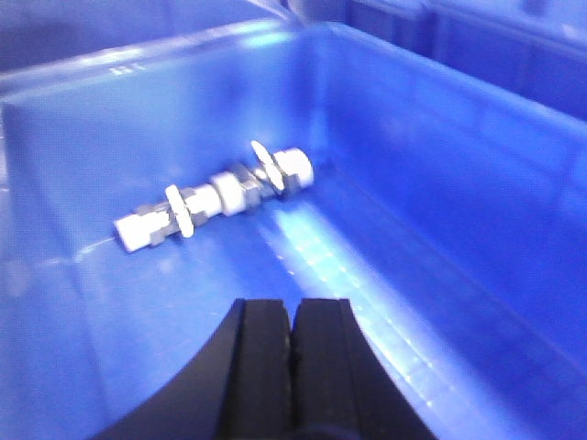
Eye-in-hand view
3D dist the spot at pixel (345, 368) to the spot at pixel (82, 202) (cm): 35.5
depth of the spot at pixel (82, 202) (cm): 38.7
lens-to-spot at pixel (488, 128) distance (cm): 33.6
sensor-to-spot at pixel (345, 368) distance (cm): 8.4
